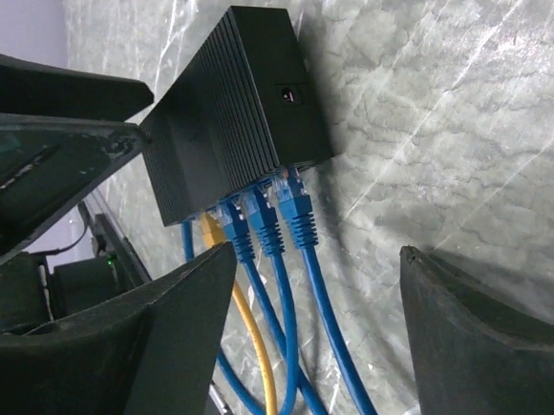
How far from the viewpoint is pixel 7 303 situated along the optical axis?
0.404m

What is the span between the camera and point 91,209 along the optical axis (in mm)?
592

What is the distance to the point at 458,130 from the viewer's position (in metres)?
0.125

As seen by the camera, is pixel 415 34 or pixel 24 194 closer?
pixel 415 34

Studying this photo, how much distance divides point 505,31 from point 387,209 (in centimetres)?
7.2

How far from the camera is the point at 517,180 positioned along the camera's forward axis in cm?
11.1

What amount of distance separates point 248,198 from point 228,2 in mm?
113

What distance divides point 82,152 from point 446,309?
0.559 feet

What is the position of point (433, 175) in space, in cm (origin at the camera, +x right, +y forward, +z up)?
(5.3, 13.5, 1.1)

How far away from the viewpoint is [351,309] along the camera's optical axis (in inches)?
7.18

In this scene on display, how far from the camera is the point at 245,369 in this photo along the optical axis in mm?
281

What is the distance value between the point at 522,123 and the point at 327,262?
107 millimetres

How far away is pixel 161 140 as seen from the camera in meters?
0.248

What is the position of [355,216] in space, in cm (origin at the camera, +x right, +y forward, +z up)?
(3.3, 17.0, -0.4)

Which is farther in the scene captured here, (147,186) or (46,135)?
(147,186)

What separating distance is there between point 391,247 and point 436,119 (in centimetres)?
5.2

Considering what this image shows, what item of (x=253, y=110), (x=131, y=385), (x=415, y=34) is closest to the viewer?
(x=131, y=385)

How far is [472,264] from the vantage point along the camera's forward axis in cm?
12.8

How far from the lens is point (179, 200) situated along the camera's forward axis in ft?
0.797

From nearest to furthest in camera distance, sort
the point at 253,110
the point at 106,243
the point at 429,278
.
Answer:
the point at 429,278
the point at 253,110
the point at 106,243

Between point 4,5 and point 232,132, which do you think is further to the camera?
point 4,5

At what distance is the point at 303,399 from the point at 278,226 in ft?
0.317

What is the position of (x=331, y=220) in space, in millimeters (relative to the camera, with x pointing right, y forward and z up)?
(25, 183, -6)
